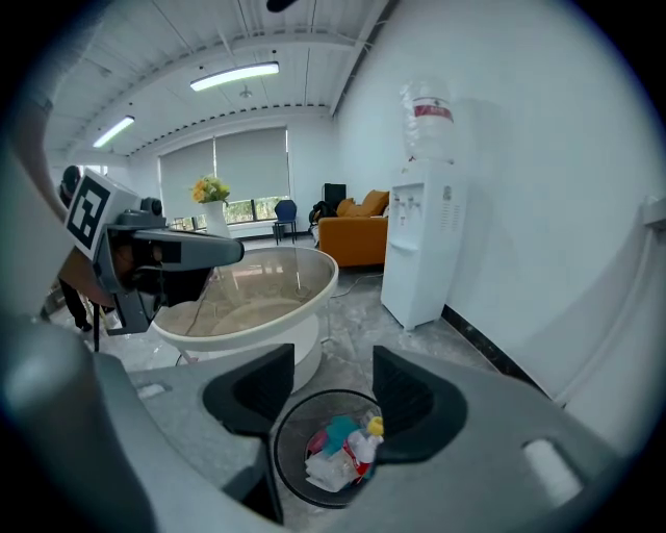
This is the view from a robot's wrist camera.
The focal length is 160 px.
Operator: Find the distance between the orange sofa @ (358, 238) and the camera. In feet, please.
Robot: Approximately 4.1 ft
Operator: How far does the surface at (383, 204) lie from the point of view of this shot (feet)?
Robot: Approximately 4.4 ft
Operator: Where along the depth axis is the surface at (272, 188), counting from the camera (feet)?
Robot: Approximately 10.6 ft
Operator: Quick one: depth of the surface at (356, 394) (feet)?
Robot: Approximately 1.6 ft
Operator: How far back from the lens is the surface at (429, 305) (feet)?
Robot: Approximately 2.5 ft
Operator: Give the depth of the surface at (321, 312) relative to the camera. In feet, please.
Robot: Approximately 3.2 ft
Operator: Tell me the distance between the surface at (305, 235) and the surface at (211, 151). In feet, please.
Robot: Approximately 9.9 ft
